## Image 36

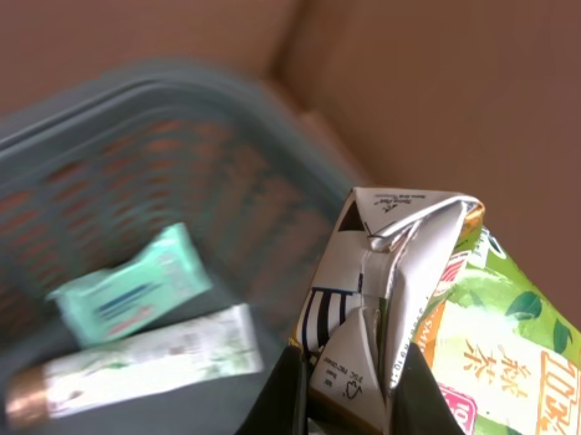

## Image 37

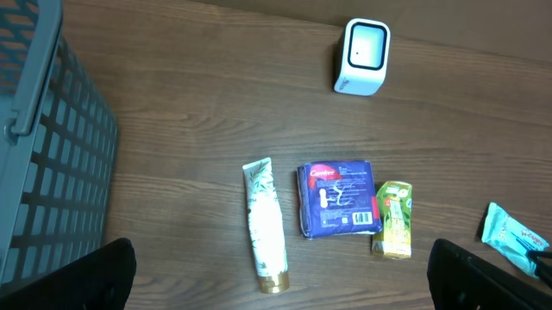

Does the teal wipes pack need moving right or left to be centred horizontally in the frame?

Left

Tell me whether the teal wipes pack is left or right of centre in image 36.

Left

